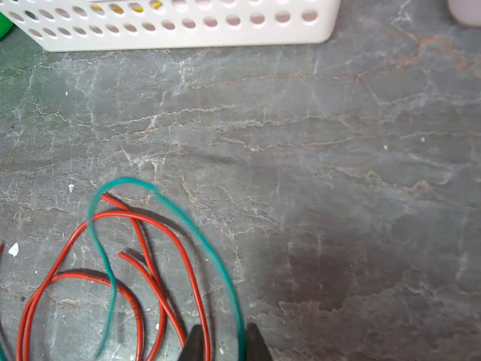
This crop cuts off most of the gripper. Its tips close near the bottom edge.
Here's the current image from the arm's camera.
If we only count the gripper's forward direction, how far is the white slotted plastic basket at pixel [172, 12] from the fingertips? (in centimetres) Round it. 12 centimetres
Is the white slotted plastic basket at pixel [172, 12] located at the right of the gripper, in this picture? no
